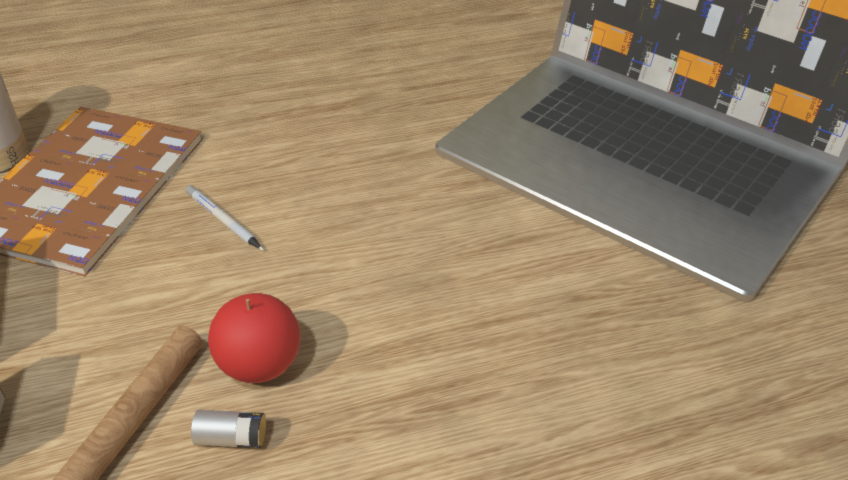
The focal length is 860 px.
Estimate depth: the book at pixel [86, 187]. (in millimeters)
Roughly 855 mm
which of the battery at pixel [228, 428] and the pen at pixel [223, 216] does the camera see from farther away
The pen
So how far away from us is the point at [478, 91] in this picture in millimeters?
Roughly 1009 mm
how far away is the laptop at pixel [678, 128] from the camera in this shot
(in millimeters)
Roughly 934 mm
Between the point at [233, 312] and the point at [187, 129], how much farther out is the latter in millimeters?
Roughly 267 mm
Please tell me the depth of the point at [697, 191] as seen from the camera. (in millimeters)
Roughly 857 mm
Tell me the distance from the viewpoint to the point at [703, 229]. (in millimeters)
Roughly 815 mm
